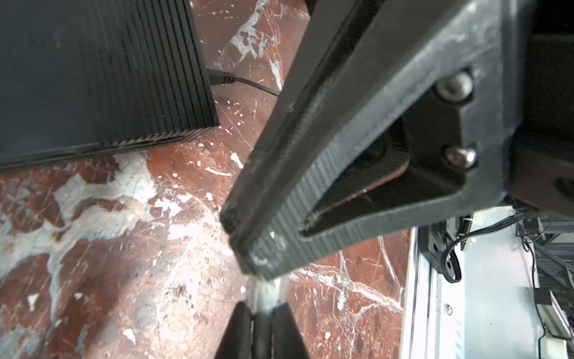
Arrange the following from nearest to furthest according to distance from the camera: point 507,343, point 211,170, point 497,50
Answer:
point 497,50 < point 211,170 < point 507,343

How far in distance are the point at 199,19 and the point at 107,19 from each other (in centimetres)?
7.3

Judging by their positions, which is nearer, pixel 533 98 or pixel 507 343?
pixel 533 98

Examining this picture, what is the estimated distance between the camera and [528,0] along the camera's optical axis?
67mm

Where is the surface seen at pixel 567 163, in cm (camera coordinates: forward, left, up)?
(7.9, -6.8, 0.4)

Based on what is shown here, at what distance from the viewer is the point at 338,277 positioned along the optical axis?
0.738ft

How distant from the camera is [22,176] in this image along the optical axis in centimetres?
10.0

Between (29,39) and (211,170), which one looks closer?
(29,39)

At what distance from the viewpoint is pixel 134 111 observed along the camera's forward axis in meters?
0.106

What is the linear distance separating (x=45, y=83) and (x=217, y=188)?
0.089 m

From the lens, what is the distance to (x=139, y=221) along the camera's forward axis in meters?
0.128

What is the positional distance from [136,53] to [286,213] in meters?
0.087

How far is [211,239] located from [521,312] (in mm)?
637

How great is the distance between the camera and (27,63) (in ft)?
0.273

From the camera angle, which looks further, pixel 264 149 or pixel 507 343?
pixel 507 343

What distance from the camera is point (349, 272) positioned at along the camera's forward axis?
0.773 ft

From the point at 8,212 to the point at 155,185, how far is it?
53 mm

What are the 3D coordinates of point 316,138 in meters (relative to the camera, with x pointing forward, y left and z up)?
(0.070, -0.007, 0.009)

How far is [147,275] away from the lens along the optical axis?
0.421ft

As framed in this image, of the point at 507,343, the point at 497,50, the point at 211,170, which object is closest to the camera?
the point at 497,50

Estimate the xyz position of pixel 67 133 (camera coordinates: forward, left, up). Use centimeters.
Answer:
(9.0, 7.1, 1.4)

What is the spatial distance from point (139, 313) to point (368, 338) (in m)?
0.177

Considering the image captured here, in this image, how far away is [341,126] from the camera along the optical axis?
67 mm
